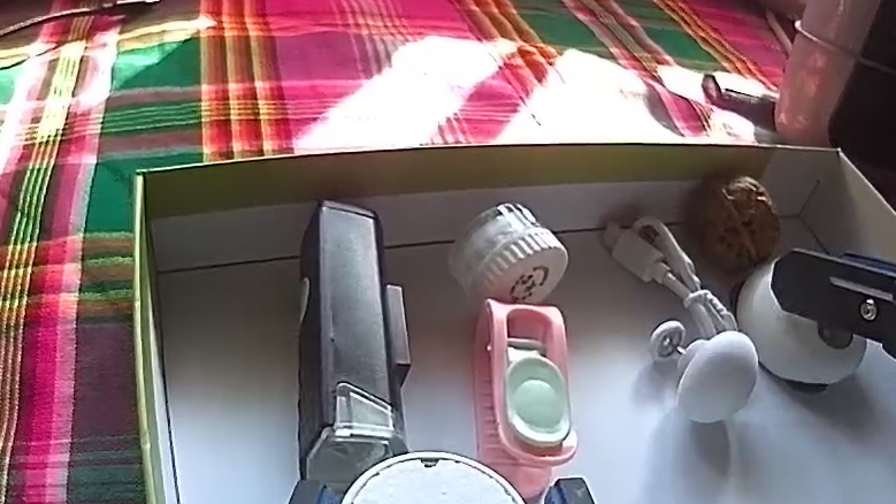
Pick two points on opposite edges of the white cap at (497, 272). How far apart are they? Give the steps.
True size ~ 2.6 cm
Endpoints: (472, 300), (542, 225)
Size in pixels = sqrt((542 - 472)**2 + (300 - 225)**2) = 103 px
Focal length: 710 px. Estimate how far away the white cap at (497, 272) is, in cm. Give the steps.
Depth = focal length * true size / size in pixels = 710 * 2.6 / 103 = 17.9 cm
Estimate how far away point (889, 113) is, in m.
0.254
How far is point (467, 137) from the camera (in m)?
0.246
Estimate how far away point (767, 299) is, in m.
0.198
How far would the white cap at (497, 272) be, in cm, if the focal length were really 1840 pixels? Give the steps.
Depth = focal length * true size / size in pixels = 1840 * 2.6 / 103 = 46.4 cm
